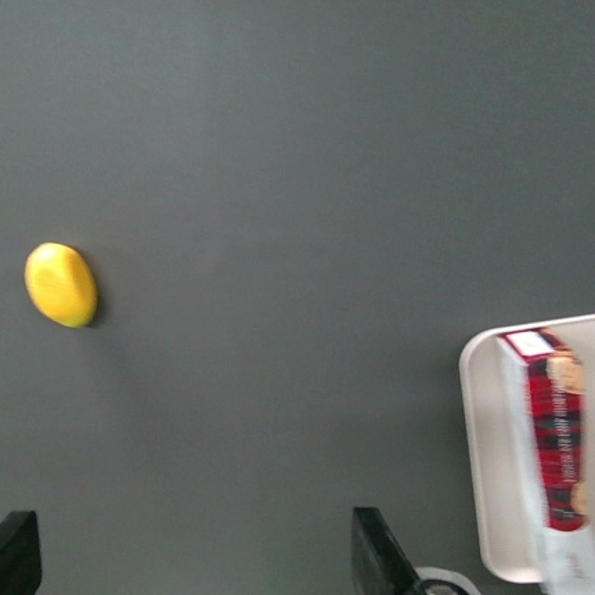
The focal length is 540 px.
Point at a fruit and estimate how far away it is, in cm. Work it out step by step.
Location: (62, 282)
Endpoints: (40, 245), (80, 325)
Size in pixels = √((80 - 40)² + (325 - 245)²) = 89 px
Actual size ≈ 8.6 cm
Depth = focal length × actual size / size in pixels = 540 × 8.6 / 89 = 52.2 cm
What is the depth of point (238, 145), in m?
0.48
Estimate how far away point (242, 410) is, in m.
0.54
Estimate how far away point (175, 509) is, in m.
0.59
